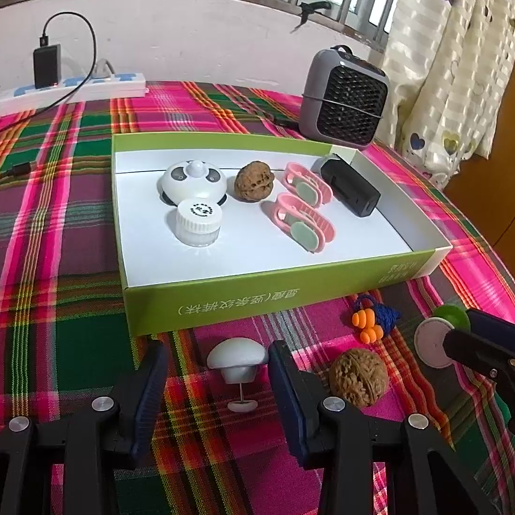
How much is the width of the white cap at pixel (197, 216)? approximately 2.5cm
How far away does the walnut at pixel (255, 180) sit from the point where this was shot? approximately 19.4cm
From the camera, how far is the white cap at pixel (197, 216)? approximately 16.0cm
